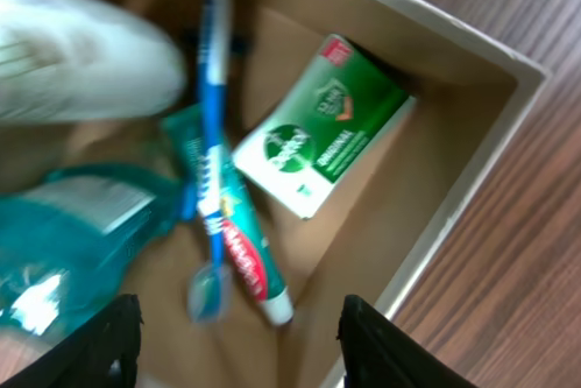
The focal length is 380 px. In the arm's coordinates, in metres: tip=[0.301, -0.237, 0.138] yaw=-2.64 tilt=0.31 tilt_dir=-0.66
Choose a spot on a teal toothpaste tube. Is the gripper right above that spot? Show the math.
Teal toothpaste tube: pixel (246, 241)
Going straight down, the gripper lands at: (270, 193)
Offset right in the picture ≈ -0.012 m
Offset up in the picture ≈ -0.023 m
Picture right, in the arm's axes = (cos(yaw), sin(yaw)) = (cos(-2.64), sin(-2.64)) = (-0.877, -0.481)
Picture up, in the arm's axes = (-sin(yaw), cos(yaw)) = (0.481, -0.877)
Move = offset right * picture right + offset up * picture up = -0.012 * (-0.877, -0.481) + (-0.023) * (0.481, -0.877) = (-0.001, 0.026) m
New position = tip + move = (0.301, -0.237) + (-0.001, 0.026) = (0.300, -0.211) m
Distance to move = sqrt((-0.001)^2 + 0.026^2) = 0.026 m
Lined up (within 0.02 m)? 0.026 >= 0.02, so no
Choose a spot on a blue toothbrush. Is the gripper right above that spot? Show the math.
Blue toothbrush: pixel (210, 284)
Going straight down, the gripper lands at: (270, 193)
Offset right in the picture ≈ -0.034 m
Offset up in the picture ≈ -0.054 m
Picture right, in the arm's axes = (cos(yaw), sin(yaw)) = (cos(-2.64), sin(-2.64)) = (-0.877, -0.481)
Picture up, in the arm's axes = (-sin(yaw), cos(yaw)) = (0.481, -0.877)
Move = offset right * picture right + offset up * picture up = -0.034 * (-0.877, -0.481) + (-0.054) * (0.481, -0.877) = (0.004, 0.064) m
New position = tip + move = (0.301, -0.237) + (0.004, 0.064) = (0.305, -0.173) m
Distance to move = sqrt(0.004^2 + 0.064^2) = 0.064 m
Lined up (within 0.02 m)? 0.064 >= 0.02, so no
